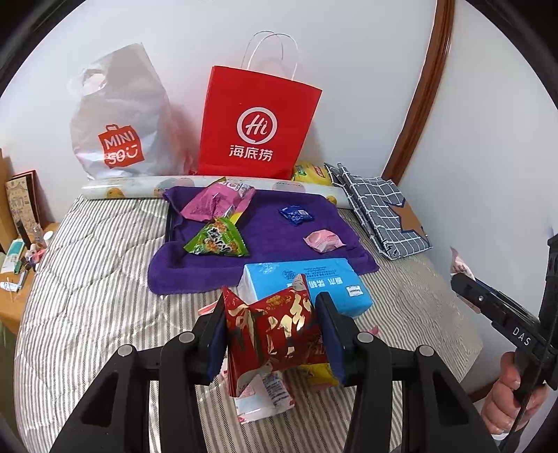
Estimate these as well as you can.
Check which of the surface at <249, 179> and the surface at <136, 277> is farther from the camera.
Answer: The surface at <249, 179>
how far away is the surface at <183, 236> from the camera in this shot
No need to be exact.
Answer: 323 mm
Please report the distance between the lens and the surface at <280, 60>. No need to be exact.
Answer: 395 mm
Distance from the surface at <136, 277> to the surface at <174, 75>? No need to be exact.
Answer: 456 mm
